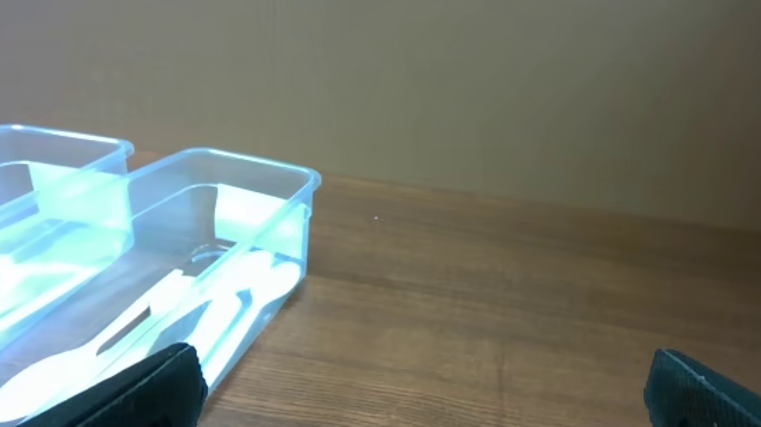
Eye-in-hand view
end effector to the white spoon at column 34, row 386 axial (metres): 0.136
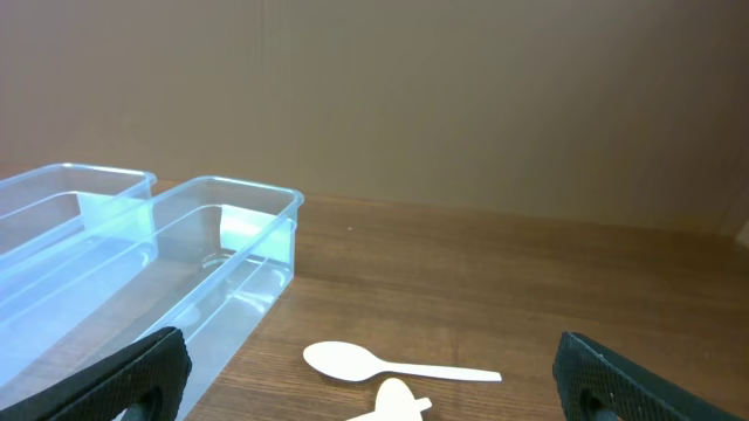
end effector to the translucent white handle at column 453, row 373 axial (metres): 0.164
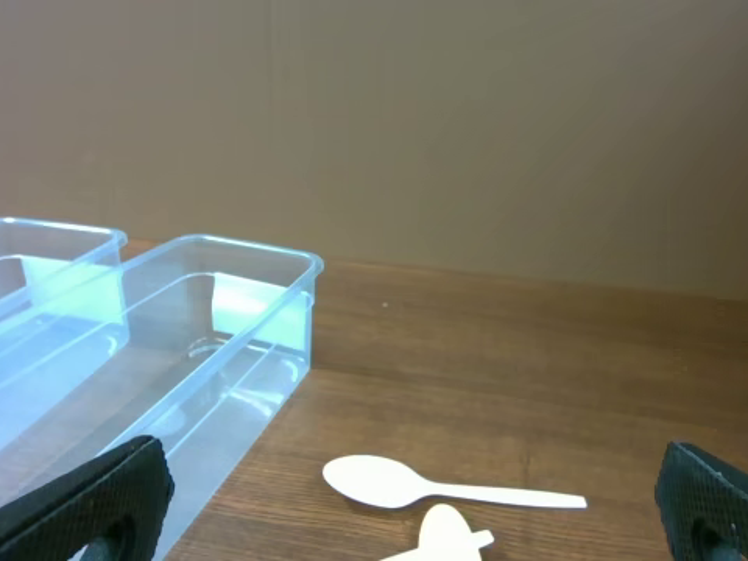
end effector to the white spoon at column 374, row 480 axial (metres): 0.159
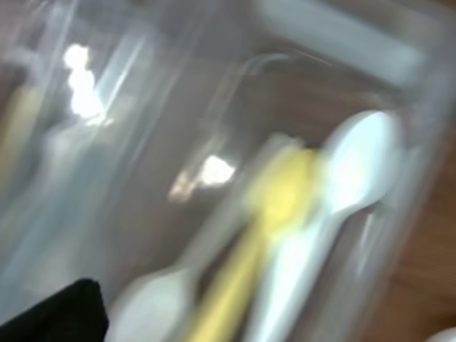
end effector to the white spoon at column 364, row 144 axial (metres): 0.159
